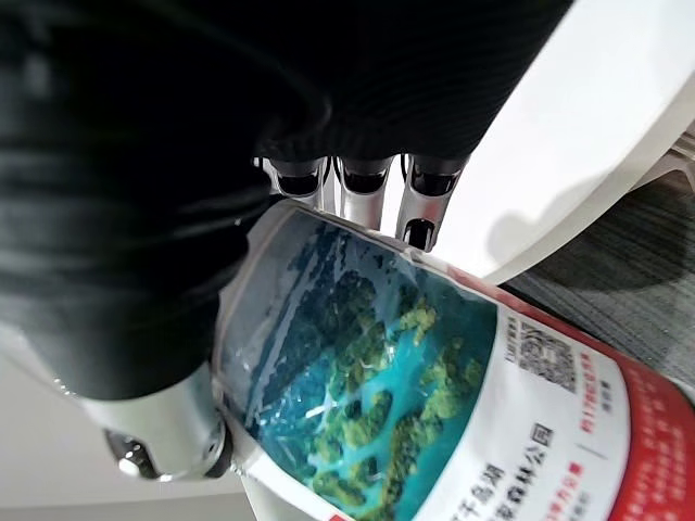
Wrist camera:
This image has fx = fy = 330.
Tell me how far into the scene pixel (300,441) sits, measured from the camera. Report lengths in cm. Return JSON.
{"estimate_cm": 7.6}
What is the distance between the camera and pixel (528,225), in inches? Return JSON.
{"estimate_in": 7.9}
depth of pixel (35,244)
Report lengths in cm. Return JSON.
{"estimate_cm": 4.2}
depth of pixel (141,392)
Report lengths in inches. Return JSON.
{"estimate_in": 2.4}
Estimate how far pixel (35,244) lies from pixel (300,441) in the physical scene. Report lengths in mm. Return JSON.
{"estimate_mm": 63}
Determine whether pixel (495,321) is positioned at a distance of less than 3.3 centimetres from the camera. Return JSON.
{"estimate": false}
